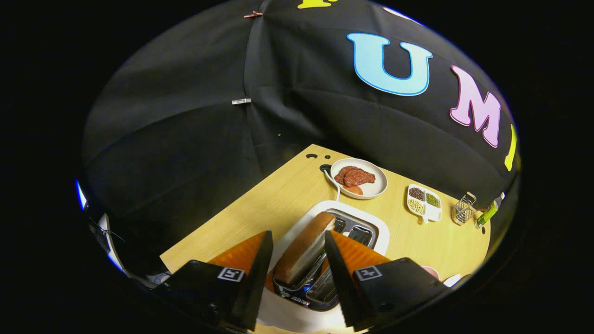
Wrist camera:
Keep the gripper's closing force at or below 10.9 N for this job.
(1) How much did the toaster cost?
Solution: I can't tell the toaster's price from the photo.
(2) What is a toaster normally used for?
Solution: Toasting bread
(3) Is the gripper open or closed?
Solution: The gripper is open, with a gap between its jaws.
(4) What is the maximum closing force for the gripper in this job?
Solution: 10.9 N
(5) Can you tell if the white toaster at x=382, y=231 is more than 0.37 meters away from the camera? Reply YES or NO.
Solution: NO
